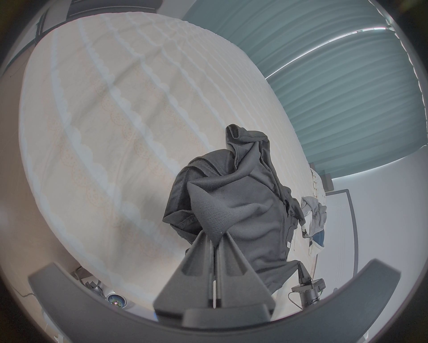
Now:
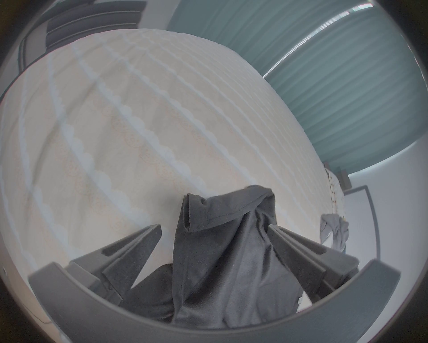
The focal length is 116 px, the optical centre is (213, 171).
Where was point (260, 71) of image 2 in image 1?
[263, 72]
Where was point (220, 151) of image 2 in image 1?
[234, 112]
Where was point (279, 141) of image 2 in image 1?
[271, 125]
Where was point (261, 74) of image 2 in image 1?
[264, 76]
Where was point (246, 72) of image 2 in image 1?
[252, 71]
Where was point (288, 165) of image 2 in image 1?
[276, 142]
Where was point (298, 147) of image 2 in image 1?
[287, 137]
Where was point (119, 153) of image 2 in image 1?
[182, 90]
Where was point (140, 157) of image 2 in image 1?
[193, 97]
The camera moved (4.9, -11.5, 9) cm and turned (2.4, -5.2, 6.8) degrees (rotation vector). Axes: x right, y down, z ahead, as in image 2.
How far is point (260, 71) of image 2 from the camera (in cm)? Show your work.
Match in image 1: (263, 72)
Lens distortion: too large to triangulate
Depth by eye ~ 96.4 cm
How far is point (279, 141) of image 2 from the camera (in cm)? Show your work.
Match in image 1: (271, 125)
Lens distortion: too large to triangulate
Depth by eye ~ 35.3 cm
